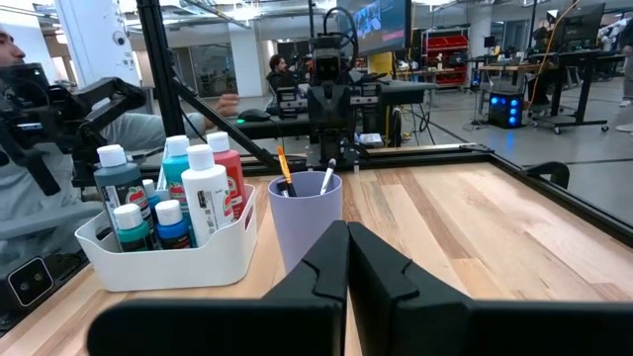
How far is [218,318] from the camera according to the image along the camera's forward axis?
0.035 m

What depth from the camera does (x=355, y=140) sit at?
0.777 m

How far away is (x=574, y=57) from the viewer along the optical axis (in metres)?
3.928

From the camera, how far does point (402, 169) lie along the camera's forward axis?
74.3 centimetres

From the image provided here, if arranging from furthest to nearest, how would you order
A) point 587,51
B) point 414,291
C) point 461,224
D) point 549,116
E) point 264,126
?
point 549,116
point 587,51
point 264,126
point 461,224
point 414,291

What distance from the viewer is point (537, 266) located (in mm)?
383

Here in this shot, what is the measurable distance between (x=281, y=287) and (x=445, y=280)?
14.06 inches

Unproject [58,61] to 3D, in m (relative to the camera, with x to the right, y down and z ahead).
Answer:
(-3.415, -1.574, 4.237)

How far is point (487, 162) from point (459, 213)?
29.1 centimetres

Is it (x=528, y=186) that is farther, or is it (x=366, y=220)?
(x=528, y=186)

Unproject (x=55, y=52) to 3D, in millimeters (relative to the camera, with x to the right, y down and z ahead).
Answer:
(-3433, -1681, 4213)

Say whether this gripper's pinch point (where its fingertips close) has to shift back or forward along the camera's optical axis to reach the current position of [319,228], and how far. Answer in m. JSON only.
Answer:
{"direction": "forward", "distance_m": 0.208}

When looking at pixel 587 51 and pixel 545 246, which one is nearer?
pixel 545 246

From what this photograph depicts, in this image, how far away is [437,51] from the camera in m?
4.955

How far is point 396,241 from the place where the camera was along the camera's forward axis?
1.497 feet

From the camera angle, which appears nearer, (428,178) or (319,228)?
(319,228)

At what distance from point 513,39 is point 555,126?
1.650 meters

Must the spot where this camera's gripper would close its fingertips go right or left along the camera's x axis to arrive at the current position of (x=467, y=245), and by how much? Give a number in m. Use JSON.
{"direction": "right", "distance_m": 0.194}

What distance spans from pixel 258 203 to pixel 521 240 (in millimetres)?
431

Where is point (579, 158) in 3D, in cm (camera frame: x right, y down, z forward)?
(250.5, -20.9, 305.2)

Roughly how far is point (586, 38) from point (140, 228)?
5.273 meters

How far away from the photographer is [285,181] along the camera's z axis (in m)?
0.359

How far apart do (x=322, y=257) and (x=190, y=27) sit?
5.135m

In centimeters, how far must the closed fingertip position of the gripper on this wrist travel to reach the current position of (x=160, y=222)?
32.7

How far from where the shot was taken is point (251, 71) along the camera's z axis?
4.659 m

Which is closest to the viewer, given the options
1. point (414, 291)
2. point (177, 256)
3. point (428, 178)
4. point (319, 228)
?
point (414, 291)

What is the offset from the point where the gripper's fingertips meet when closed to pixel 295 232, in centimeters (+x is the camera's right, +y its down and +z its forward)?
(-3.2, 3.3, 21.1)
